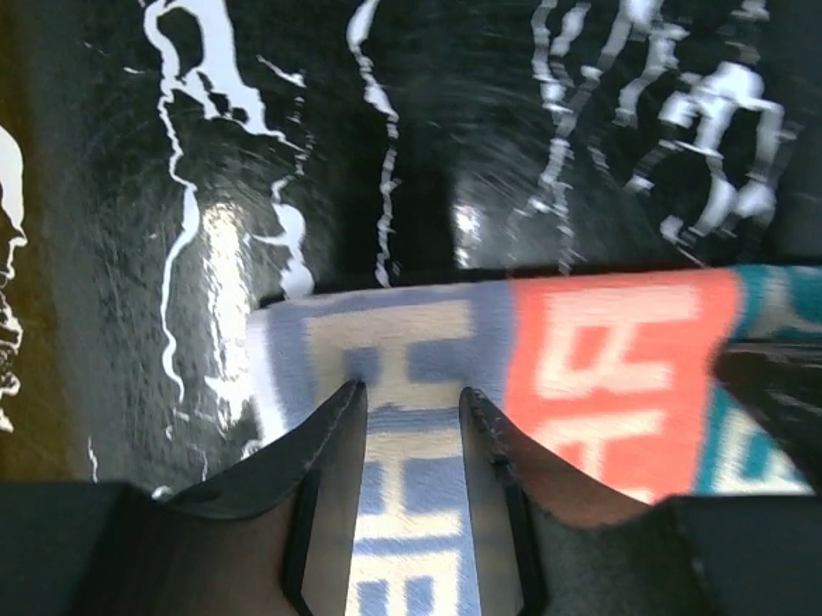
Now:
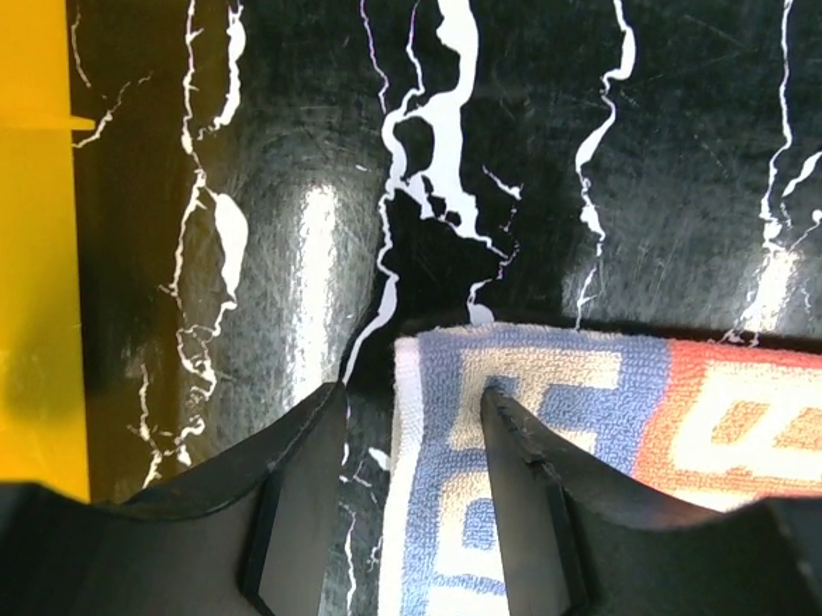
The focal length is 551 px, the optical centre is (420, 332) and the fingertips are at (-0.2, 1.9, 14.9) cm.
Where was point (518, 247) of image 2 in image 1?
[312, 137]
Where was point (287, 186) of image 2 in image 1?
[55, 99]
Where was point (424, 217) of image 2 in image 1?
[209, 117]
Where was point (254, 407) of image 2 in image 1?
[72, 353]
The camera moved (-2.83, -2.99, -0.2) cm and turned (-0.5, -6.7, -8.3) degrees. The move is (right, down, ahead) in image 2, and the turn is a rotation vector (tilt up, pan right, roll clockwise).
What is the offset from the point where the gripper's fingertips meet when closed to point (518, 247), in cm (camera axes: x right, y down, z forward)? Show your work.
In image 1: (312, 137)
Lens distortion: small
Without the rotation = (312, 137) rotated by (0.5, 6.7, 8.3) degrees = (406, 125)
Parallax in y = 125 - 247 = -122 px
Pixels from centre = 125 - 332 = -207 px
Depth = (focal length * move down - pixels from centre * move ahead) / parallax = (551 * (-2.99) - (-207) * (-0.2)) / (-122) = (-1647.49 - 41.4) / (-122) = -1688.89 / (-122) = 13.8 cm
Right of the camera = (x - centre x) * depth / focal length = (518 - 420) * 13.8 / 551 = 2.5 cm
Down from the camera = (y - centre y) * depth / focal length = (247 - 332) * 13.8 / 551 = -2.1 cm
From the fingertips = (right, down, depth) - fingertips = (2.5, -2.1, 13.8) - (-0.2, 1.9, 14.9) = (2.7, -4.0, -1.1) cm
Between the fingers? no
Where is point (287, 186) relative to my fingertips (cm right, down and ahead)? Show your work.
In image 1: (55, 99)
Lens distortion: small
Without the rotation = (55, 99) rotated by (0.5, 6.7, 8.3) degrees = (174, 65)
Parallax in y = 65 - 186 = -121 px
Pixels from centre = 65 - 332 = -267 px
Depth = (focal length * move down - pixels from centre * move ahead) / parallax = (551 * (-2.99) - (-267) * (-0.2)) / (-121) = (-1647.49 - 53.4) / (-121) = -1700.89 / (-121) = 14.1 cm
Right of the camera = (x - centre x) * depth / focal length = (287 - 420) * 14.1 / 551 = -3.4 cm
Down from the camera = (y - centre y) * depth / focal length = (186 - 332) * 14.1 / 551 = -3.7 cm
From the fingertips = (right, down, depth) - fingertips = (-3.4, -3.7, 14.1) - (-0.2, 1.9, 14.9) = (-3.2, -5.6, -0.8) cm
Between the fingers? no
